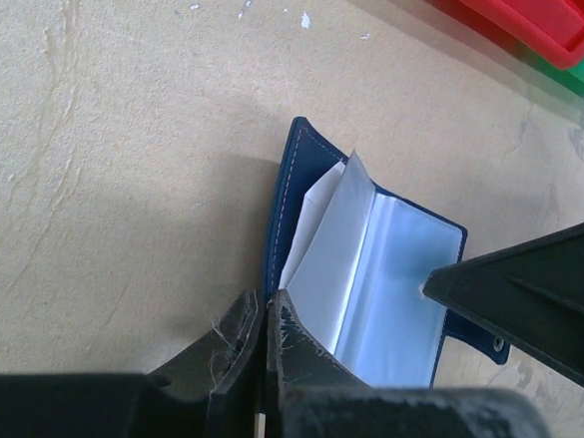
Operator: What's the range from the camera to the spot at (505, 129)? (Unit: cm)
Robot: 28.7 cm
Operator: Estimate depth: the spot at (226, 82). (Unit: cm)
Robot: 17.5 cm
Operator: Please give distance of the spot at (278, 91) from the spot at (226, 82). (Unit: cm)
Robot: 2.5 cm
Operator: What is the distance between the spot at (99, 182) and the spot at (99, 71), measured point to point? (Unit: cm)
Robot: 3.8 cm
